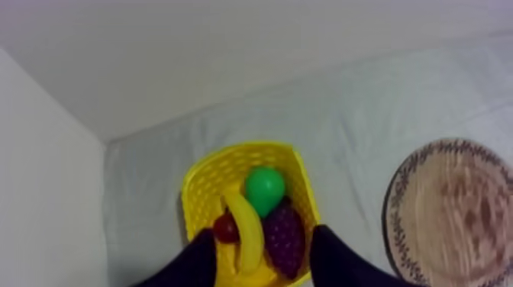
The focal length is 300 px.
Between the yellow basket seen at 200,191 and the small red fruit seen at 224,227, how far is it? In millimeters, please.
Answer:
73 millimeters
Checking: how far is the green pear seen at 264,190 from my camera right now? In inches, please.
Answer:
18.5 inches
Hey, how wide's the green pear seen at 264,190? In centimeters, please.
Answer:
7.0 centimeters
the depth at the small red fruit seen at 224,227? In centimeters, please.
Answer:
47.3 centimeters
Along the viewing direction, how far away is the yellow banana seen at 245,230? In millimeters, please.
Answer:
456 millimeters
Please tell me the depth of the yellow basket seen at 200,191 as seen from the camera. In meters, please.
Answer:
0.462 meters
